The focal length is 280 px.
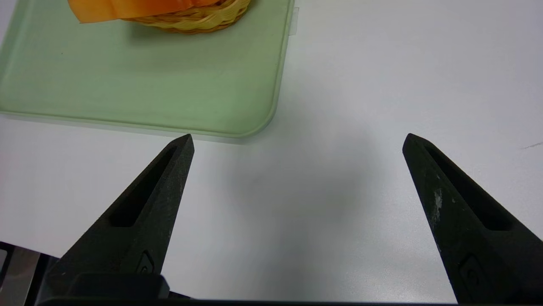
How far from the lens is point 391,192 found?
0.704 ft

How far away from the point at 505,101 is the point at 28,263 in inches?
23.00

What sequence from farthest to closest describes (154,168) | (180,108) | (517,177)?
1. (180,108)
2. (517,177)
3. (154,168)

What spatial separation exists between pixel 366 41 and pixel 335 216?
0.15 meters

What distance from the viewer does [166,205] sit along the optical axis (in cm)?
9.5

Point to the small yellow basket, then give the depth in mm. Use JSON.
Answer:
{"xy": [200, 21], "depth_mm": 242}

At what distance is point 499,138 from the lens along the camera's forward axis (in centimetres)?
20.3

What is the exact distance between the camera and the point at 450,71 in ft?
0.72

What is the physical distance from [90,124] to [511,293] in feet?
1.19

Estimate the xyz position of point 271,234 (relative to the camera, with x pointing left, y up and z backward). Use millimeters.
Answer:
(2, -67, -232)

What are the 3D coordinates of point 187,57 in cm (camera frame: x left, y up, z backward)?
(9.1, 10.2, -28.8)

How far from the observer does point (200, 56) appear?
0.931 ft

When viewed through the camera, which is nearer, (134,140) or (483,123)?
(483,123)

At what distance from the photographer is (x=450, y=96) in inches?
8.56

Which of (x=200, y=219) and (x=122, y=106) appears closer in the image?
(x=200, y=219)

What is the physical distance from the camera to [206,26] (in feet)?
0.86

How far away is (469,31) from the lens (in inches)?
8.79

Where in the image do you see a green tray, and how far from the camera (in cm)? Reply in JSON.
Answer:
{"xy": [147, 77], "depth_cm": 29.6}

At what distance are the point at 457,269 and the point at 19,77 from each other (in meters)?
0.48
